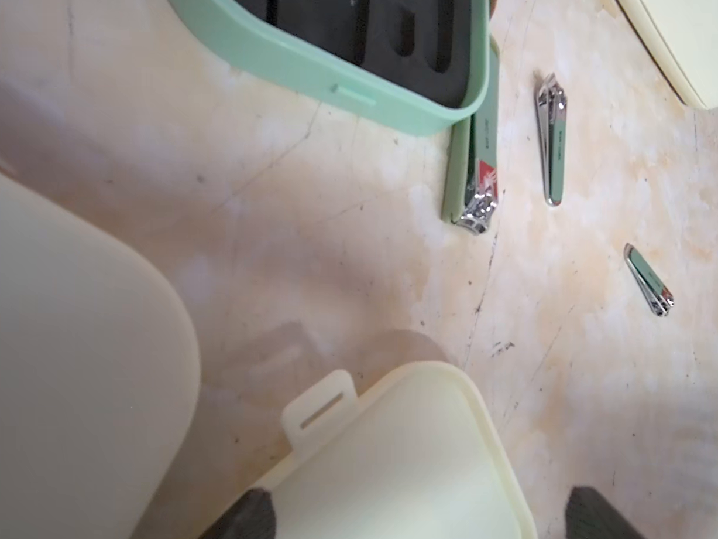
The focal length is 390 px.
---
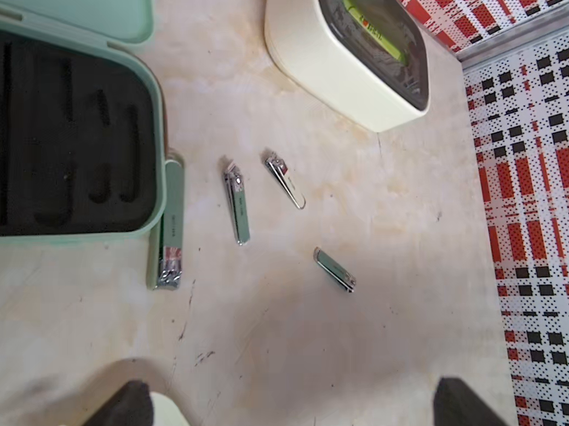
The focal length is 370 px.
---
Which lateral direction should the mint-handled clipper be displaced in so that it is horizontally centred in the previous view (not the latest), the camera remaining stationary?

left

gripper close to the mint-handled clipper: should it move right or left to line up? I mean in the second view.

left

